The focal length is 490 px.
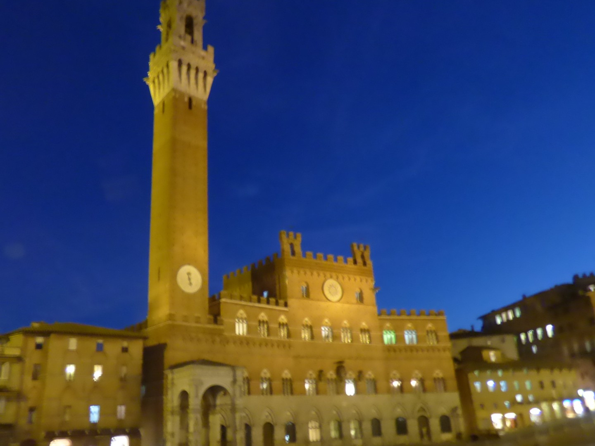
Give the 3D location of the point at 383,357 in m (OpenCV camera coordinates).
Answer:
(8.95, 14.28, 51.95)

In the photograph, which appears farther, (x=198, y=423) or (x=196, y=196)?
(x=196, y=196)

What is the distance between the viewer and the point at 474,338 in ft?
236

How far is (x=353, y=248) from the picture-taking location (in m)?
54.8

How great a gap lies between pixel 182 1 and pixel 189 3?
0.79 m

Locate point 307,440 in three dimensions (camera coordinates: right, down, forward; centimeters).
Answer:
(84, 1963, 4335)

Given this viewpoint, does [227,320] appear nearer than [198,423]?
No

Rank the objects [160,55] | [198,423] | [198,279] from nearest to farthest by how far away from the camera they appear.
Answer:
[198,423] → [198,279] → [160,55]

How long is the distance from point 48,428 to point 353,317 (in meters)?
30.5

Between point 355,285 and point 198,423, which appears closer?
point 198,423

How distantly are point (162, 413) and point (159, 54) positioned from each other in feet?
113

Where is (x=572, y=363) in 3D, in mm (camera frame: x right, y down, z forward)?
(37985, 19698, 70791)

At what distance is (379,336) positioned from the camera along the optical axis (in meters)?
52.6

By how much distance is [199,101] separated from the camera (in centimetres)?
4877

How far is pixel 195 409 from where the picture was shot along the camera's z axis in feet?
109

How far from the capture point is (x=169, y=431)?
1381 inches

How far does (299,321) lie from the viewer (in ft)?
156

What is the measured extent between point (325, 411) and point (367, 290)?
14.2 metres

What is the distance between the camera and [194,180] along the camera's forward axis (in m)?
45.1

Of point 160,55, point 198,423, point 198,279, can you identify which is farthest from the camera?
point 160,55

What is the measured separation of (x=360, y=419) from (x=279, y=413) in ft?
31.7

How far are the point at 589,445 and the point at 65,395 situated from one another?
38.8 metres

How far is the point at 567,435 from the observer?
44479mm
